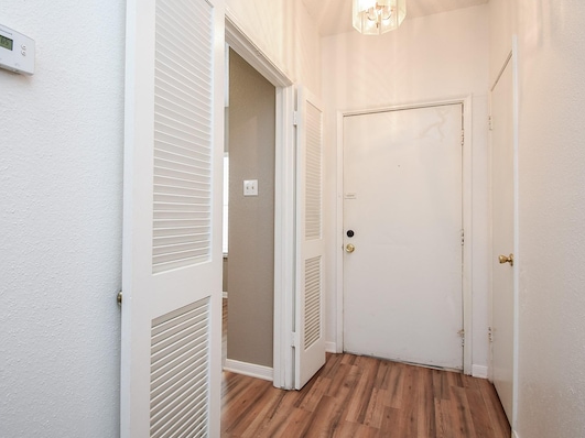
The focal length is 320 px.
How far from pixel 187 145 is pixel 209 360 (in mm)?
804

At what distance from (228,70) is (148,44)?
1.68 m

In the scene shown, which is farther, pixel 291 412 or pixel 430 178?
pixel 430 178

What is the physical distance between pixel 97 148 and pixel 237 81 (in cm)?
176

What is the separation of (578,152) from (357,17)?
1165mm

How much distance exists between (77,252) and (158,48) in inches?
25.3

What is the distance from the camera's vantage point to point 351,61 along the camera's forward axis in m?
2.65

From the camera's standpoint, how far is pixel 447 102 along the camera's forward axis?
95.2 inches

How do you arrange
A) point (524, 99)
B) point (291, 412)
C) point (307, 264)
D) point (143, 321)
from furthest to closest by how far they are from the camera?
point (307, 264) > point (291, 412) > point (524, 99) > point (143, 321)

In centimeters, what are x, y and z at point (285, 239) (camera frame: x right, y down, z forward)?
(-4, 13, 214)

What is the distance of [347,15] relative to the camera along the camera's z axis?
2458 mm

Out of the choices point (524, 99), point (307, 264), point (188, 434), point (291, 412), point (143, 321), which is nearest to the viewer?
point (143, 321)

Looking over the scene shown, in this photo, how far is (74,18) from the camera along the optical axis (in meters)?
0.81

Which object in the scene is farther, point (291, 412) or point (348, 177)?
point (348, 177)

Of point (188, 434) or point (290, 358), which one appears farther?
point (290, 358)

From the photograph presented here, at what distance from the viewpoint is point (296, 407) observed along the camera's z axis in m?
1.94

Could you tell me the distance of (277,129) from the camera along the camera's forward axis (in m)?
2.17

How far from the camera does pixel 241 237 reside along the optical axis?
2377mm

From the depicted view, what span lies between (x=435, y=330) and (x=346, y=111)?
1.86 m

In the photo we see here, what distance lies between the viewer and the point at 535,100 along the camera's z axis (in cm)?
134

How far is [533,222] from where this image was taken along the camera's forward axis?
138cm

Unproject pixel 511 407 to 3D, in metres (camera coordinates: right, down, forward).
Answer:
(1.14, 0.99, 1.71)

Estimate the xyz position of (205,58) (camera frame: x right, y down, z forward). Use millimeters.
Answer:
(-327, -601, 1201)
